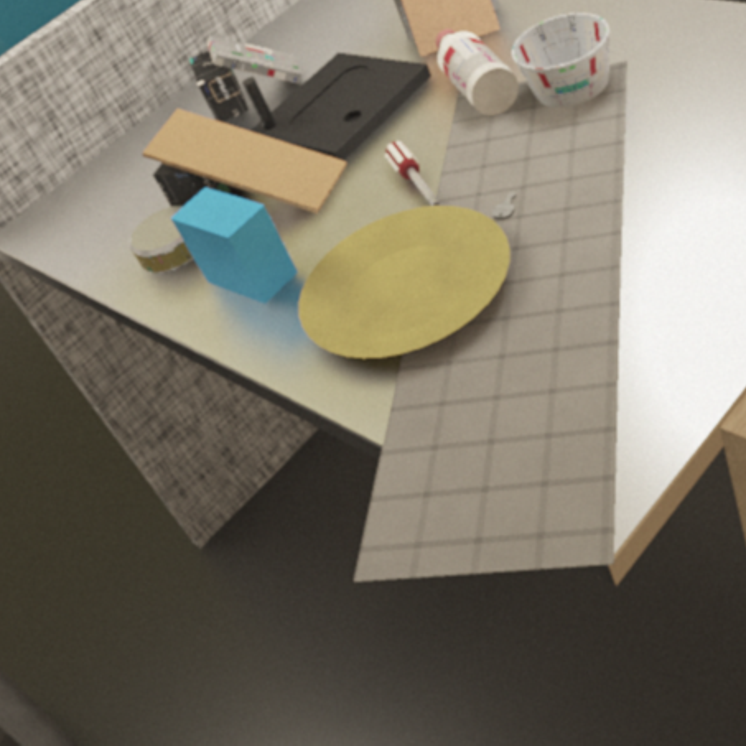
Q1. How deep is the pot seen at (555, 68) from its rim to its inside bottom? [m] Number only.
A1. 0.054

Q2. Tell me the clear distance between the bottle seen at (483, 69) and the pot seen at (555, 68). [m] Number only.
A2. 0.008

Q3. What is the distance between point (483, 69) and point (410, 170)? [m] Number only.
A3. 0.146

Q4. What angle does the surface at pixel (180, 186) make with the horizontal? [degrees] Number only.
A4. 90

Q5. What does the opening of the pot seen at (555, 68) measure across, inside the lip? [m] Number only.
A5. 0.108

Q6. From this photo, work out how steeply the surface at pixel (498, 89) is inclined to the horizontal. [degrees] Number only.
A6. 90

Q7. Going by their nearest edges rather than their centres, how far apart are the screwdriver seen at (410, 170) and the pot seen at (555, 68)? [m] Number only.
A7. 0.155

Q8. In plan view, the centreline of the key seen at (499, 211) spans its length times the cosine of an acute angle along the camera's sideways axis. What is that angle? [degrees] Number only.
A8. 64

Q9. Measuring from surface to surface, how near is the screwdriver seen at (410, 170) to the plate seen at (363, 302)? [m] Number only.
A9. 0.009

